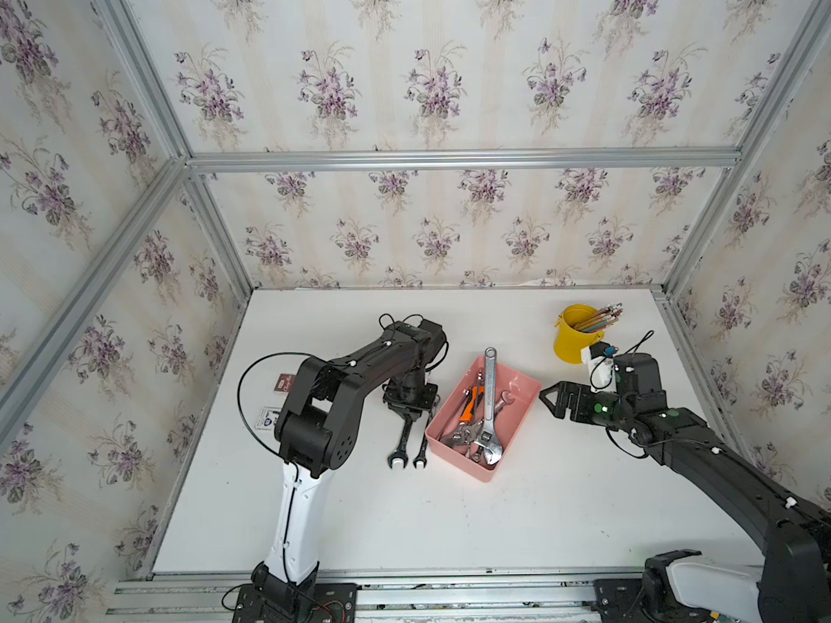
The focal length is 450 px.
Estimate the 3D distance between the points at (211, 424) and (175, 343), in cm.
19.1
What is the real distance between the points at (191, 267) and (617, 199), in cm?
101.6
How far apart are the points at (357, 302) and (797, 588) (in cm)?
109.6
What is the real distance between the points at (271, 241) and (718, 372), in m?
1.16
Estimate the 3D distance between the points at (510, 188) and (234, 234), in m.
0.69
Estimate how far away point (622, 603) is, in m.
0.74
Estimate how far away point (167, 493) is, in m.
0.92
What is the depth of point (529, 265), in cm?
122.9
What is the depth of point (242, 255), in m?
1.17
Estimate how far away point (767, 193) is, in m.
0.93
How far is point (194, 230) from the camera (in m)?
1.04
